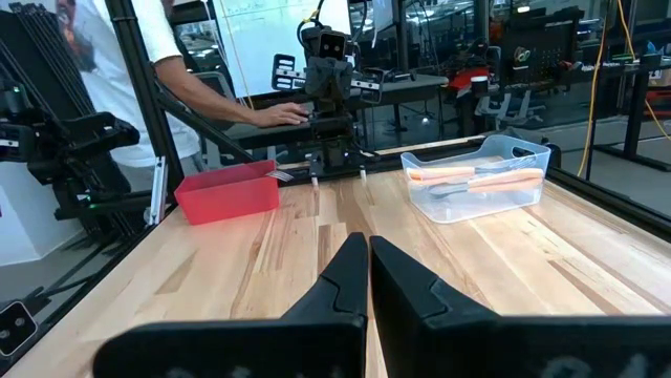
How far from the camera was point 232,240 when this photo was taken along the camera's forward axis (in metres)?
0.55

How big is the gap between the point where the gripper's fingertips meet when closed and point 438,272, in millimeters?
311

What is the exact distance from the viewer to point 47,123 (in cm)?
67.9

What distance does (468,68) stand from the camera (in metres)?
2.60

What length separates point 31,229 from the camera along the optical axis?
2448 mm

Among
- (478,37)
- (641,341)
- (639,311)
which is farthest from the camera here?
(478,37)

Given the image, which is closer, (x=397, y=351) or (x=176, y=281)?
(x=397, y=351)

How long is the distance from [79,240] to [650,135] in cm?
512.4

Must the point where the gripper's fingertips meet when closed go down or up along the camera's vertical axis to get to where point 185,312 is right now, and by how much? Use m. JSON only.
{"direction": "down", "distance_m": 0.124}

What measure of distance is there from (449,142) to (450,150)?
0.12m

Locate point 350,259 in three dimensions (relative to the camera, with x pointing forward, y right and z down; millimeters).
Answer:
(83, 2, 17)

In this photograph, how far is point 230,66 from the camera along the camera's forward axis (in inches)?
121.73

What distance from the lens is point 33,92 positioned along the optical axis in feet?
7.36

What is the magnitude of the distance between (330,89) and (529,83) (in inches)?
82.47

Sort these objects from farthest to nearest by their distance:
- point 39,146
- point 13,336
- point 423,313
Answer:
point 39,146, point 13,336, point 423,313

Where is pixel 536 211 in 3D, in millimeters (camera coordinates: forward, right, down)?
(492, 283, 34)

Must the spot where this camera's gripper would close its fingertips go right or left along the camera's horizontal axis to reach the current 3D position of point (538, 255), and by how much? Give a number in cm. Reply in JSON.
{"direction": "right", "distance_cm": 21.9}

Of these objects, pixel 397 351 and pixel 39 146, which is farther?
pixel 39 146

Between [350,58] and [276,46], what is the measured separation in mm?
2659

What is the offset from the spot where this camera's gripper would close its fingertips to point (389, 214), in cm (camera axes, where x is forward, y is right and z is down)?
(44.5, 6.7, 2.5)

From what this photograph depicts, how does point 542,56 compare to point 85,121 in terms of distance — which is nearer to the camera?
point 85,121

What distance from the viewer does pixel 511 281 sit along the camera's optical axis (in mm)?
359

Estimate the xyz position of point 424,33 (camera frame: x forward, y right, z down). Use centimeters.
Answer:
(334.9, 81.4, -153.6)

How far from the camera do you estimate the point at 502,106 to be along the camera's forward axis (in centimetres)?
322.7

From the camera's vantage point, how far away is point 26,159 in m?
0.58

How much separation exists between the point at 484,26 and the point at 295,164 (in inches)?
124.86

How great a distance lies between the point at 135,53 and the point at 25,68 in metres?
2.41
